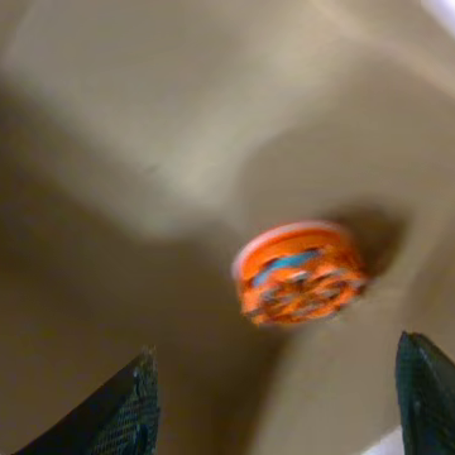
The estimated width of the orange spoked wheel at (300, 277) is 0.053 meters.
